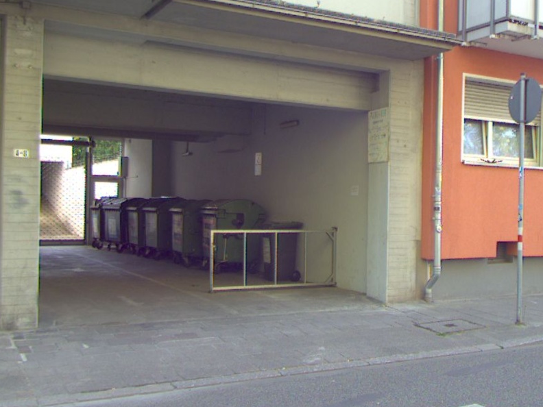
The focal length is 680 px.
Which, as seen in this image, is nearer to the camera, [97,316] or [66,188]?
[97,316]

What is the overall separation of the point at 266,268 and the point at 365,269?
2393 mm

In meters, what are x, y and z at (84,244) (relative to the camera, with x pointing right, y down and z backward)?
(-5.18, 1.12, -19.16)

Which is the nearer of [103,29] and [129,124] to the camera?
[103,29]

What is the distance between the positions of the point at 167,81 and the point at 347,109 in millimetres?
3395

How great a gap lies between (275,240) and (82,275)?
3375 mm

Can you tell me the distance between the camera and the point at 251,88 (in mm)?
9512

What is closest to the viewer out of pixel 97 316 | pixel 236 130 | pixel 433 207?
pixel 97 316

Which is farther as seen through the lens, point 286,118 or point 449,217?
point 286,118

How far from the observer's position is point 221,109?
47.0 ft

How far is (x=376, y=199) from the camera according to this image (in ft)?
33.3

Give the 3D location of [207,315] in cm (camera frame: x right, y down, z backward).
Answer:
(-79, 134, -849)

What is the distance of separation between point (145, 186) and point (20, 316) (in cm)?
1208

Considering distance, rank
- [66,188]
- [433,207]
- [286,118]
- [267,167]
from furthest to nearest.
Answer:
[66,188] > [267,167] > [286,118] > [433,207]

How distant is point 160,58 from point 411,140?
3868mm

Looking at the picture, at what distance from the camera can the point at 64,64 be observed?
840 cm

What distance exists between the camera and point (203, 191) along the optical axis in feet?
55.6

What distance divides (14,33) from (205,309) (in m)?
3.87

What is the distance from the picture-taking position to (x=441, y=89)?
10.2 metres

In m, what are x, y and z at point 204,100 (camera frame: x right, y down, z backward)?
(-1.38, -2.07, -14.18)

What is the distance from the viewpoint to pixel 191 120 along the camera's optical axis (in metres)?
14.0

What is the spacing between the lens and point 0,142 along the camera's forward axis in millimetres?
7591

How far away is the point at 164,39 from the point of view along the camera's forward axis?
8973 mm
